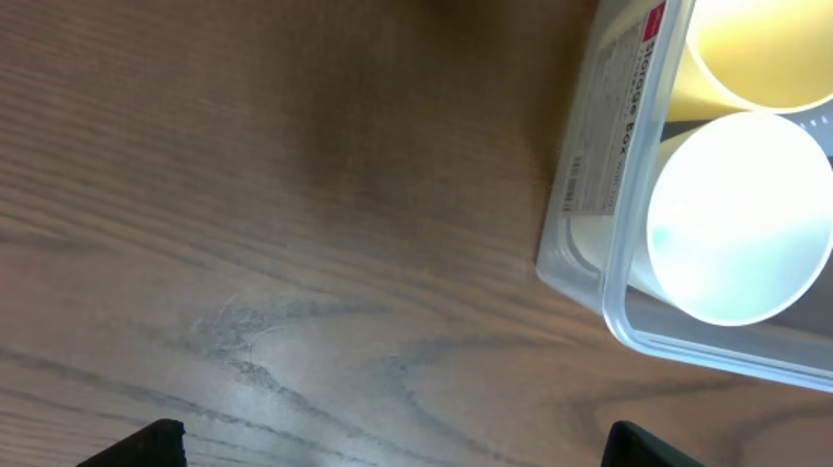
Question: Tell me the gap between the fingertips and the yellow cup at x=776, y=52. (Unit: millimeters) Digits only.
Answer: 221

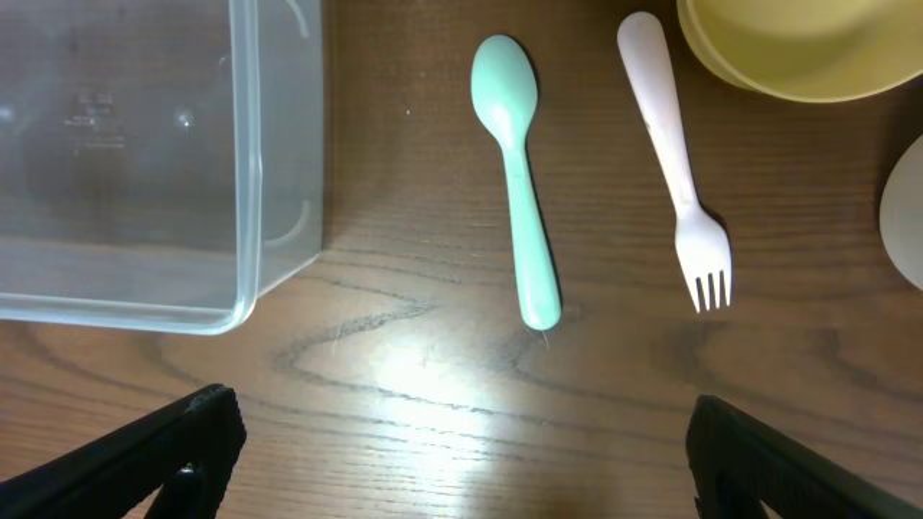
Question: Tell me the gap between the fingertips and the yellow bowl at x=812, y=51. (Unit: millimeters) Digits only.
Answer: 255

